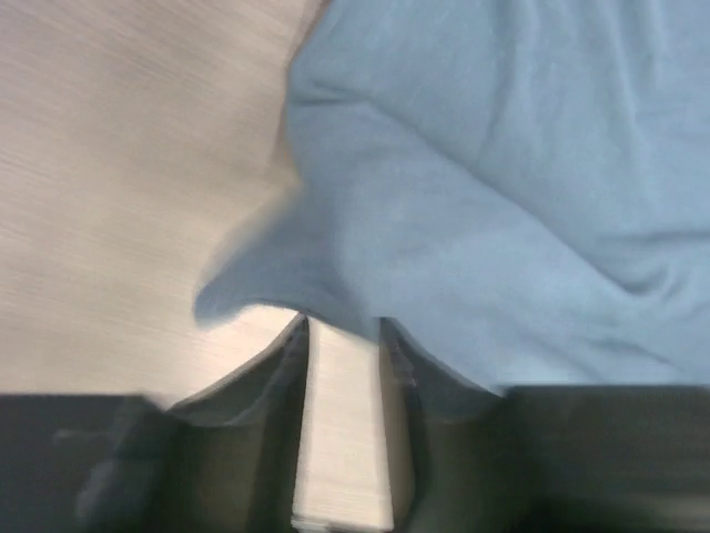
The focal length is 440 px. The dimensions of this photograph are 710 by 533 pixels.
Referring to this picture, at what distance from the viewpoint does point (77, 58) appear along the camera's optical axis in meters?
0.219

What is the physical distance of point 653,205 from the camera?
341mm

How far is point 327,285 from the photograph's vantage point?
283 millimetres

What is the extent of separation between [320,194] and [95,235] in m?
0.129

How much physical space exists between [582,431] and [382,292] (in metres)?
0.260

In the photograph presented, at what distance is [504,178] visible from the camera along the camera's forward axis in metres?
0.297

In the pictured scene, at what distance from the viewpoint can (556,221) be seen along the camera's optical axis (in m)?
0.318

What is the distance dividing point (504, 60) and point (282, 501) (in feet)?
0.940

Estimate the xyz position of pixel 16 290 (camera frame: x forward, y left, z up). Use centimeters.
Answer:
(23.9, 18.8, -1.2)

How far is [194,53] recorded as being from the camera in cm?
23.2

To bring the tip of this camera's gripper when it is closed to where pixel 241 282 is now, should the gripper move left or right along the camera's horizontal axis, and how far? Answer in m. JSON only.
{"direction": "left", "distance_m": 0.068}

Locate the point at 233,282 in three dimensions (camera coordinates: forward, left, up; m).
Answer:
(0.269, 0.076, -0.008)

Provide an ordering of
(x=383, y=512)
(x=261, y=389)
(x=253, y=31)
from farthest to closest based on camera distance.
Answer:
(x=383, y=512), (x=253, y=31), (x=261, y=389)

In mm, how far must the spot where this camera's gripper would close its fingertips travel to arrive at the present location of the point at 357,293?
140

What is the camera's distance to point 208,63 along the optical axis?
0.235 metres

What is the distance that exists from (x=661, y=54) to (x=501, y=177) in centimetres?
15.0

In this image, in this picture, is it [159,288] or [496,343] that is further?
[496,343]

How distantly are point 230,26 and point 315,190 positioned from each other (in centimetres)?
9.9

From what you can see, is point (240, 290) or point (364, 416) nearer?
point (240, 290)

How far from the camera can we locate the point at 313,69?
250 mm

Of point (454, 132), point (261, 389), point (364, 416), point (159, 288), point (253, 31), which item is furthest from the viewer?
point (364, 416)

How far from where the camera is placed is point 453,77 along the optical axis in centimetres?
27.1

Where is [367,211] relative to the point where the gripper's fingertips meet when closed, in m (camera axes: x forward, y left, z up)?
(0.126, -0.011, 0.054)

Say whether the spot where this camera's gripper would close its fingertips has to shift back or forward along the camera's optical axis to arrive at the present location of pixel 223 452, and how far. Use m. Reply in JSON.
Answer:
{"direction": "back", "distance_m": 0.102}

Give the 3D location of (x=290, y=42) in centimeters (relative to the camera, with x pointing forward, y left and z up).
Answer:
(24.3, 3.7, 12.7)

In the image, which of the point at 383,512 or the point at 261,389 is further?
the point at 383,512

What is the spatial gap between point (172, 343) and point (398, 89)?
0.209 m
